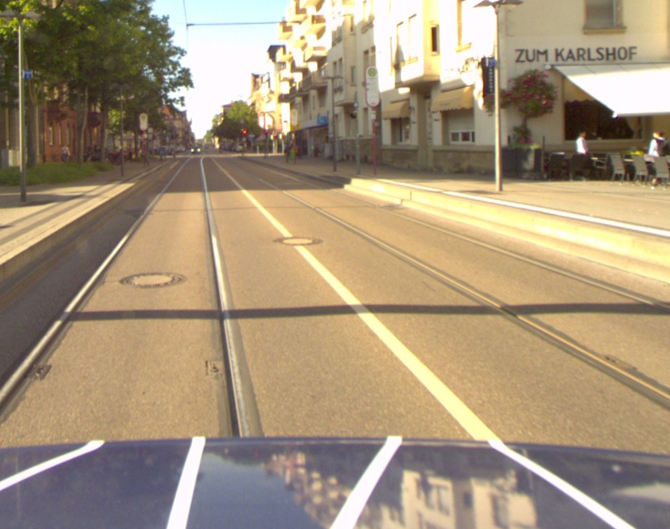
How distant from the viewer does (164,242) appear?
384 inches

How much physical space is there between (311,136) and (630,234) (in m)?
53.8

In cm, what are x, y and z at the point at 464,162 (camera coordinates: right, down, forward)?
(498, -424, 2515)

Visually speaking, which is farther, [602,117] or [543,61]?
[602,117]

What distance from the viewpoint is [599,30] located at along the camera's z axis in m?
21.5

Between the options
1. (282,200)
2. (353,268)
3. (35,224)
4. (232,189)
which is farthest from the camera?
(232,189)

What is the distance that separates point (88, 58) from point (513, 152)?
19.7 meters

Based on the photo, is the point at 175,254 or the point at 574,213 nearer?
the point at 175,254

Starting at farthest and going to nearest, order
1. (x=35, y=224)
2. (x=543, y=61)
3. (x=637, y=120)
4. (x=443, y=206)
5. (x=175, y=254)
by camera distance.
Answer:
(x=637, y=120), (x=543, y=61), (x=443, y=206), (x=35, y=224), (x=175, y=254)

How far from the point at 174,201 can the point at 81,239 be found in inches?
295

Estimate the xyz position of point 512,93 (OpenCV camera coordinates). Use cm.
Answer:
(576, -588, 2079)

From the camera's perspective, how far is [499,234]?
10.2 m

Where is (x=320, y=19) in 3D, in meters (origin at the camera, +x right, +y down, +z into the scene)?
(-1.36, -22.09, 50.81)

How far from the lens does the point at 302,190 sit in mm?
19574

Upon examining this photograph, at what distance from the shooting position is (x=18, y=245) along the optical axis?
740 centimetres

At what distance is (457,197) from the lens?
557 inches

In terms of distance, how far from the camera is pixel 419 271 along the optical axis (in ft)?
26.1

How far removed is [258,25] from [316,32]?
1582 inches

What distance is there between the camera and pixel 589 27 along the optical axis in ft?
71.0

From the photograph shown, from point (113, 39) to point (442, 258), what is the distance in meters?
23.7

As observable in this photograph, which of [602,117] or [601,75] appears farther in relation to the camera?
[602,117]

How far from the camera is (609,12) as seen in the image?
21935 millimetres

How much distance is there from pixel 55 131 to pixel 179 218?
3696 centimetres
